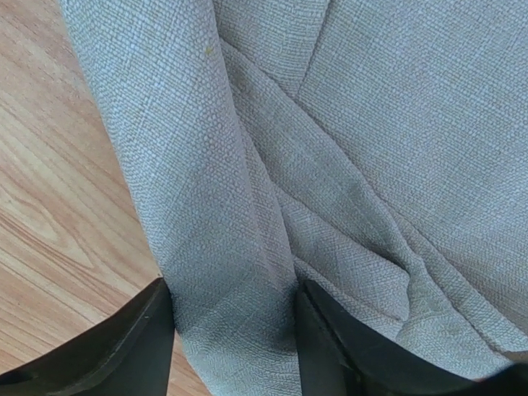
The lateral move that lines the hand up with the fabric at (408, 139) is 5.1cm right.
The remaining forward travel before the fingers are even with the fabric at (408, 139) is 2.6cm.
